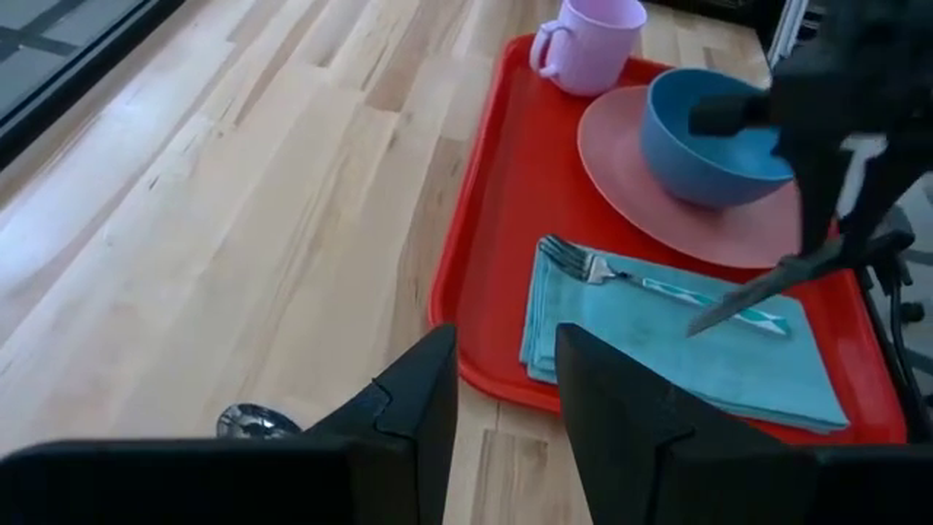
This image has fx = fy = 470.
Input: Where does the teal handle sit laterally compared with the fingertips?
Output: 22.9 cm right.
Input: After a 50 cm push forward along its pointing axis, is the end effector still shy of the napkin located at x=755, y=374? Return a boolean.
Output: False
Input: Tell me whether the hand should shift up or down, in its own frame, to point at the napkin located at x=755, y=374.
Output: Down.
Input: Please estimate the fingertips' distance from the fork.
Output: 29.5 cm.
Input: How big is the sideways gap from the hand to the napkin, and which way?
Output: 20.9 cm right.
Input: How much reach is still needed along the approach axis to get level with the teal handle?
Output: 25.3 cm.
